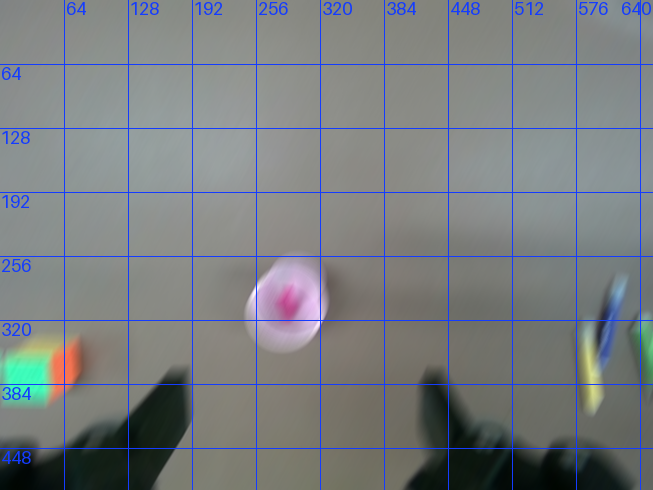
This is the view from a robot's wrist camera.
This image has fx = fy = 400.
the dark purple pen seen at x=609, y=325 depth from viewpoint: 55.7cm
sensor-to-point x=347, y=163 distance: 53.7cm
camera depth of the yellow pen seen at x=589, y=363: 56.6cm
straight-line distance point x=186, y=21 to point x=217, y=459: 62.3cm
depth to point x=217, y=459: 59.8cm
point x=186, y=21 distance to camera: 51.1cm
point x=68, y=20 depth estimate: 51.0cm
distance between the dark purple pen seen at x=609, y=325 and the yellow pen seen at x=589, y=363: 6.3cm
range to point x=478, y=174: 54.0cm
